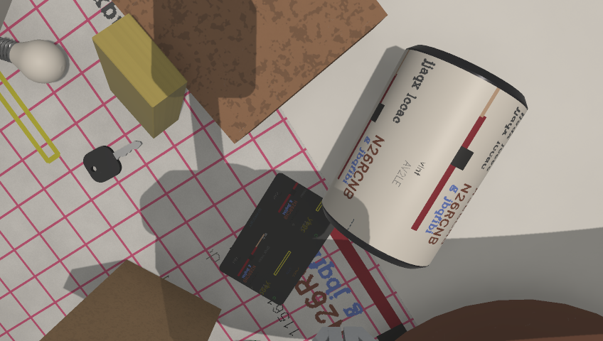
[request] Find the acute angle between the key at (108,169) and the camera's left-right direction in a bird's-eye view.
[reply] Around 28 degrees.
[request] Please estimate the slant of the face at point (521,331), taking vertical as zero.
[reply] Around 74 degrees.
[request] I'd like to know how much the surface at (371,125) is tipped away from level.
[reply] Around 73 degrees.
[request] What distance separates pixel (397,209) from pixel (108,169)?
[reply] Around 199mm.
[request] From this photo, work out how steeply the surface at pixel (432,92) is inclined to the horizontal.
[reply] Around 30 degrees.
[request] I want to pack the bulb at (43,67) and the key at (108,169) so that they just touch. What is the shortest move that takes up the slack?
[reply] Around 49mm.
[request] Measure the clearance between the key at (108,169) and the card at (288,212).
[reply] Around 89mm.
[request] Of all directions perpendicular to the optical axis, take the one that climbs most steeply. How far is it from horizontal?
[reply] Around 12 degrees.
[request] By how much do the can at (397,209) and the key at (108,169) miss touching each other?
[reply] Around 130mm.
